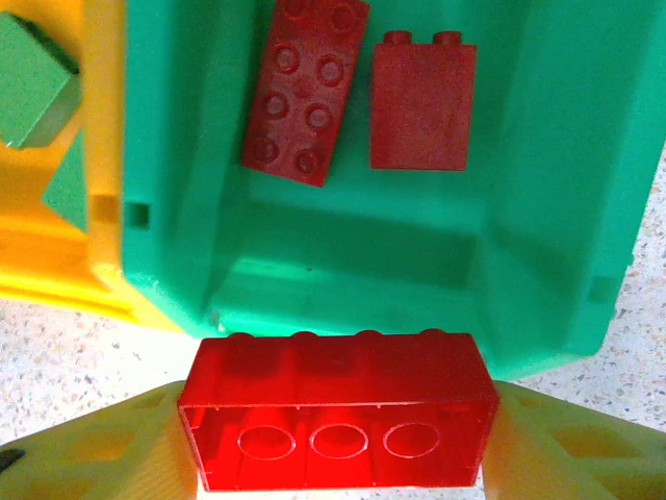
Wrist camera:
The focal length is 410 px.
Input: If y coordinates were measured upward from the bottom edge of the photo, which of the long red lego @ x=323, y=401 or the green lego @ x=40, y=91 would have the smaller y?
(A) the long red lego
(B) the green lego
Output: A
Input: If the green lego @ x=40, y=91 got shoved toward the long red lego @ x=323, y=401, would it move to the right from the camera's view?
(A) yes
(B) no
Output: A
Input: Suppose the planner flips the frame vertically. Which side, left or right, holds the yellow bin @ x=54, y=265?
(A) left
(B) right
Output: A
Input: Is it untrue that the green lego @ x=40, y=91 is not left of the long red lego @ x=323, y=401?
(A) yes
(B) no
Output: A
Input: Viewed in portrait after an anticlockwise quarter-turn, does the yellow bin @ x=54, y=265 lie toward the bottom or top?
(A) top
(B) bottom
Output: B
